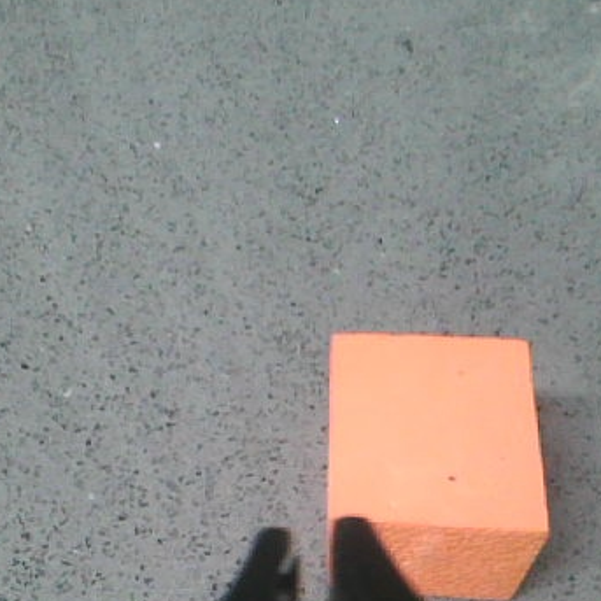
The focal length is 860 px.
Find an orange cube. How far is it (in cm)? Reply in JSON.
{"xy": [433, 416], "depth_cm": 24.8}
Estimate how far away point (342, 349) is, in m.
0.262
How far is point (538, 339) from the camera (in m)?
0.337
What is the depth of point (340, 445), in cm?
24.3
